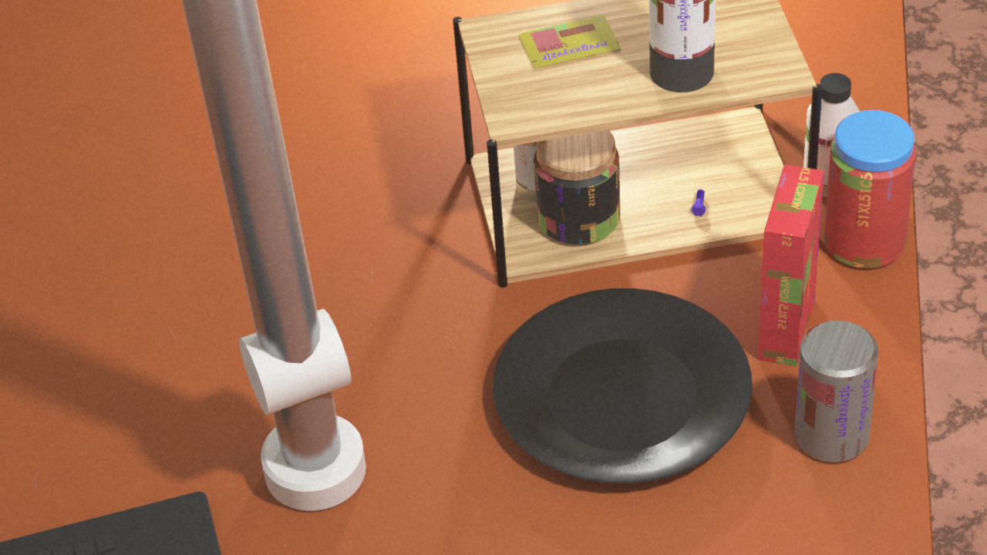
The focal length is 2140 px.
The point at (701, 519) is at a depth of 6.1 feet.
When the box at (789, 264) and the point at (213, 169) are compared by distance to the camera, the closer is the box at (789, 264).
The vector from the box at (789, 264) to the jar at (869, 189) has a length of 0.5 feet.
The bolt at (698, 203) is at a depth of 6.9 feet.
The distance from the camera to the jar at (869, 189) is 6.5 feet.
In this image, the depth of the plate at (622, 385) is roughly 6.5 feet.
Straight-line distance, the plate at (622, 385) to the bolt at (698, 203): 0.8 feet.
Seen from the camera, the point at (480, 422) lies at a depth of 6.4 feet.
